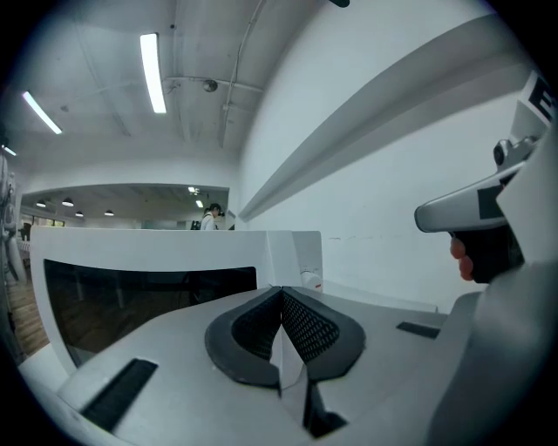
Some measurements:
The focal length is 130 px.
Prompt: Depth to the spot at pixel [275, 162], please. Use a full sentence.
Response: In camera coordinates, the spot at pixel [275, 162] has a depth of 0.939m.

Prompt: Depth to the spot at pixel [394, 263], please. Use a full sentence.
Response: In camera coordinates, the spot at pixel [394, 263] has a depth of 0.378m.

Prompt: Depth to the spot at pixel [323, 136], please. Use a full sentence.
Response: In camera coordinates, the spot at pixel [323, 136] has a depth of 0.567m.

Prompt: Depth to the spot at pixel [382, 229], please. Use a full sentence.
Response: In camera coordinates, the spot at pixel [382, 229] has a depth of 0.431m.

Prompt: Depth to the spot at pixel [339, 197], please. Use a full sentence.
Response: In camera coordinates, the spot at pixel [339, 197] has a depth of 0.620m.

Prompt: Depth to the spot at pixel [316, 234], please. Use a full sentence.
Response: In camera coordinates, the spot at pixel [316, 234] has a depth of 0.208m.

